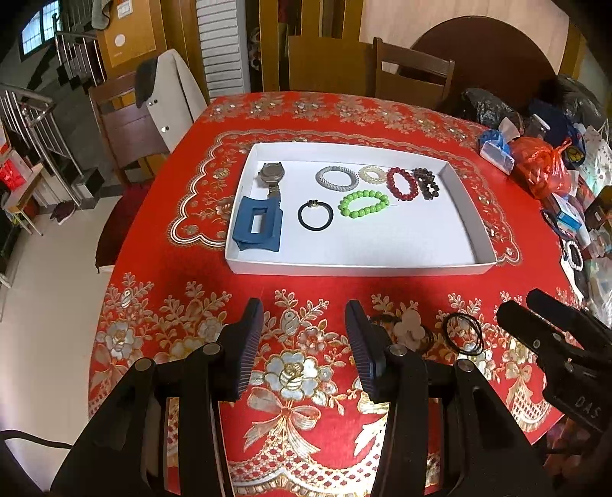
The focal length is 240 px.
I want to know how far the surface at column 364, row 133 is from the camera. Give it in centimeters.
43.0 centimeters.
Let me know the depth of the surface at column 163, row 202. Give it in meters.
0.314 meters.
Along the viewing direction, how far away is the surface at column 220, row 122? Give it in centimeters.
44.9 centimeters.
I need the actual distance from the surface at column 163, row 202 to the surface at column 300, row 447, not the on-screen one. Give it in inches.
14.4 inches.
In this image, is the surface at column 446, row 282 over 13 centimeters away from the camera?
Yes.
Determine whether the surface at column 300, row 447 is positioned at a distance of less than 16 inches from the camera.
Yes.
